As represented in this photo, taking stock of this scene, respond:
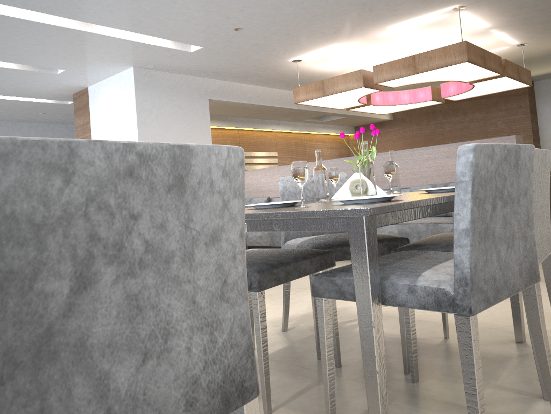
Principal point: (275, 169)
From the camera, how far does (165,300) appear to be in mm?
591

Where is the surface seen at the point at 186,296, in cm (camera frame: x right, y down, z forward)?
(-12, 16, 62)

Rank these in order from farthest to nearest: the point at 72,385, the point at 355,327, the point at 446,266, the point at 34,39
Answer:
the point at 34,39 > the point at 355,327 > the point at 446,266 > the point at 72,385

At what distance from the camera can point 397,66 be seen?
18.3ft

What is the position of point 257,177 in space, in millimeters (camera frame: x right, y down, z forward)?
(-237, 107, 6245)

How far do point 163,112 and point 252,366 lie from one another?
618cm

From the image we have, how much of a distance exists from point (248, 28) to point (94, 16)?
1.60 m

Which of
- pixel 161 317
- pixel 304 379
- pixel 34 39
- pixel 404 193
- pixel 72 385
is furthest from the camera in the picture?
pixel 34 39

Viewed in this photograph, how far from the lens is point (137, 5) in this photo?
172 inches

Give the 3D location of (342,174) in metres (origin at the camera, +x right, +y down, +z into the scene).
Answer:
(0.35, 0.03, 2.49)

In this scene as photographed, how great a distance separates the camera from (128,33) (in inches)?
208

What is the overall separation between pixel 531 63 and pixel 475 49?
362 cm

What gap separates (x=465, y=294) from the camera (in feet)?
3.45

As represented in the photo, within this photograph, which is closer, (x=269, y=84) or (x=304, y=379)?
(x=304, y=379)

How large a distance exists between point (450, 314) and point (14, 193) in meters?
2.37

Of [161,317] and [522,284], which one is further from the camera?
[522,284]

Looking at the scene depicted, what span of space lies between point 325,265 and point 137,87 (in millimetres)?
5191

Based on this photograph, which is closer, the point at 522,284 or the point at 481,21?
the point at 522,284

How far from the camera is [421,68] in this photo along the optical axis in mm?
5389

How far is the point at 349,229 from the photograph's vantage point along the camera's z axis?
116cm

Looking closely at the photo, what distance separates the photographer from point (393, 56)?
6914 millimetres

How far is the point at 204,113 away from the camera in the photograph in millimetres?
7150

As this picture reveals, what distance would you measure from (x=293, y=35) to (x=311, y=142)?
221 inches
